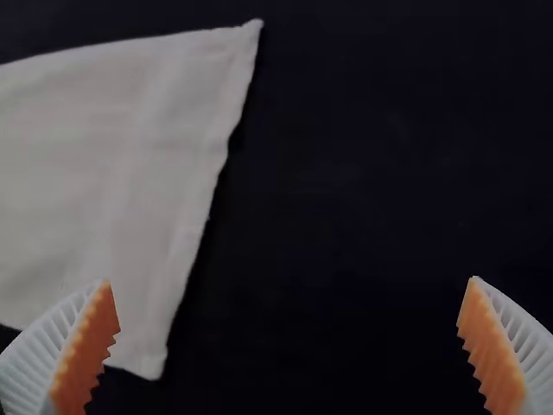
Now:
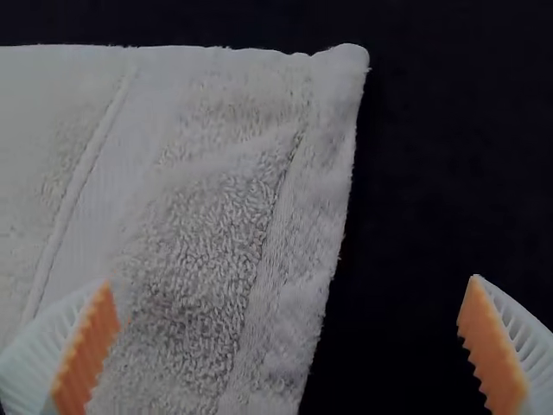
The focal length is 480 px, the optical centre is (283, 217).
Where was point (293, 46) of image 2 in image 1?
[235, 23]
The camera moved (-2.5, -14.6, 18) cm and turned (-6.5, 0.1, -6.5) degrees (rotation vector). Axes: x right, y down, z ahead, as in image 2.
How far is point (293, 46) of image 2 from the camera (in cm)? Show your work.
Same point in image 1: (235, 23)
Lens distortion: too large to triangulate
Depth ≈ 17.8 cm
